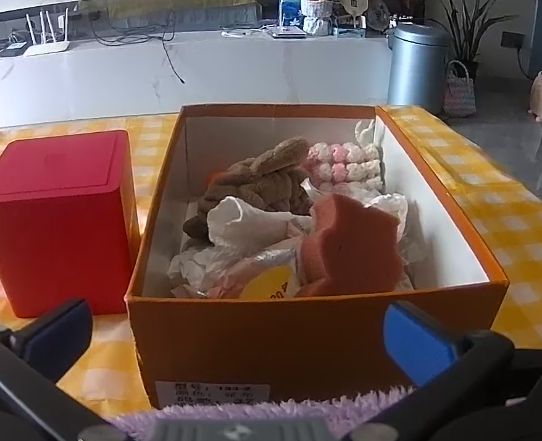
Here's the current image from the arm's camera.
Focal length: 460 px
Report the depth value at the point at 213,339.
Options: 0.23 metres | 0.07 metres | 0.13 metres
0.23 metres
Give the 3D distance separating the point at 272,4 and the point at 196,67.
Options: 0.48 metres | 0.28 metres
0.48 metres
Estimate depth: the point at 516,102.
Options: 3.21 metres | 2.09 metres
2.09 metres
